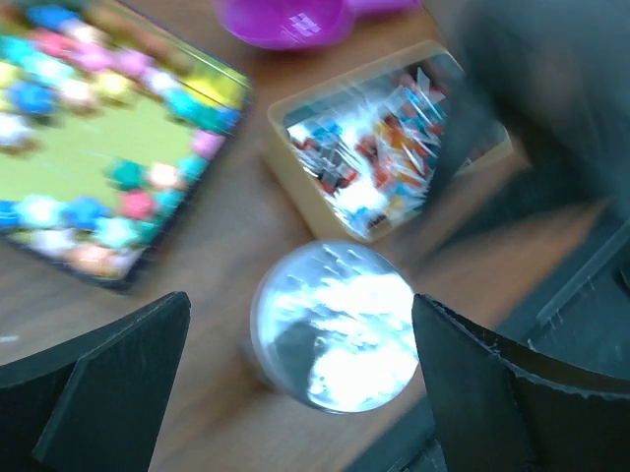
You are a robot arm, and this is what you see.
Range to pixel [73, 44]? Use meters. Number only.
0.280
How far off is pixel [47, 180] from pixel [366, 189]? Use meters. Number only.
0.235
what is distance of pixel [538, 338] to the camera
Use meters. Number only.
0.342
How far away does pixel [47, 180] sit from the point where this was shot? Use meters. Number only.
0.257
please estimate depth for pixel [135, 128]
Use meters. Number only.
0.284
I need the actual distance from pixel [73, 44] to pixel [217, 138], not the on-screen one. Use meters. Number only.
0.126
